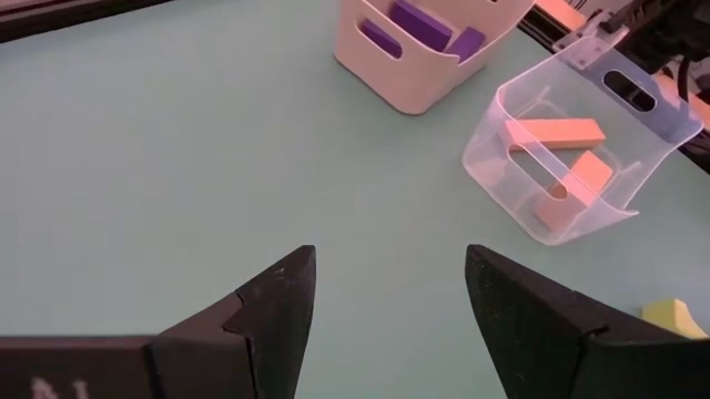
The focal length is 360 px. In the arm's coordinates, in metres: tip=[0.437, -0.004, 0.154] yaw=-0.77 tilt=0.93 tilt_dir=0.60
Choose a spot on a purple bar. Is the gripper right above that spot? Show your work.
Purple bar: pixel (371, 29)
Where the gripper would land: (313, 349)
Offset right in the picture ≈ 0.029 m
Offset up in the picture ≈ 0.287 m
Picture right, in the arm's axes = (cos(yaw), sin(yaw)) = (cos(-0.77), sin(-0.77)) = (0.718, -0.696)
Picture up, in the arm's axes = (-sin(yaw), cos(yaw)) = (0.696, 0.718)
Move = offset right × picture right + offset up × picture up = 0.029 × (0.718, -0.696) + 0.287 × (0.696, 0.718) = (0.221, 0.186) m
New position = tip + move = (0.437, -0.004) + (0.221, 0.186) = (0.658, 0.182) m
Length of the move = √(0.221² + 0.186²) = 0.289 m
Lined up (within 0.02 m)? 0.289 ≥ 0.02, so no
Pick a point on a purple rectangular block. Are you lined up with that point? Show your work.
Purple rectangular block: pixel (423, 27)
Where the gripper would land: (313, 349)
Offset right in the picture ≈ 0.095 m
Offset up in the picture ≈ 0.337 m
Picture right, in the arm's axes = (cos(yaw), sin(yaw)) = (cos(-0.77), sin(-0.77)) = (0.718, -0.696)
Picture up, in the arm's axes = (-sin(yaw), cos(yaw)) = (0.696, 0.718)
Move = offset right × picture right + offset up × picture up = 0.095 × (0.718, -0.696) + 0.337 × (0.696, 0.718) = (0.303, 0.176) m
New position = tip + move = (0.437, -0.004) + (0.303, 0.176) = (0.740, 0.172) m
Length of the move = √(0.303² + 0.176²) = 0.350 m
Lined up (within 0.02 m)? 0.350 ≥ 0.02, so no
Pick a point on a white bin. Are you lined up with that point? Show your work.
White bin: pixel (560, 90)
Where the gripper would land: (313, 349)
Offset right in the picture ≈ 0.263 m
Offset up in the picture ≈ 0.287 m
Picture right, in the arm's axes = (cos(yaw), sin(yaw)) = (cos(-0.77), sin(-0.77)) = (0.718, -0.696)
Picture up, in the arm's axes = (-sin(yaw), cos(yaw)) = (0.696, 0.718)
Move = offset right × picture right + offset up × picture up = 0.263 × (0.718, -0.696) + 0.287 × (0.696, 0.718) = (0.389, 0.023) m
New position = tip + move = (0.437, -0.004) + (0.389, 0.023) = (0.826, 0.019) m
Length of the move = √(0.389² + 0.023²) = 0.390 m
Lined up (within 0.02 m)? 0.390 ≥ 0.02, so no
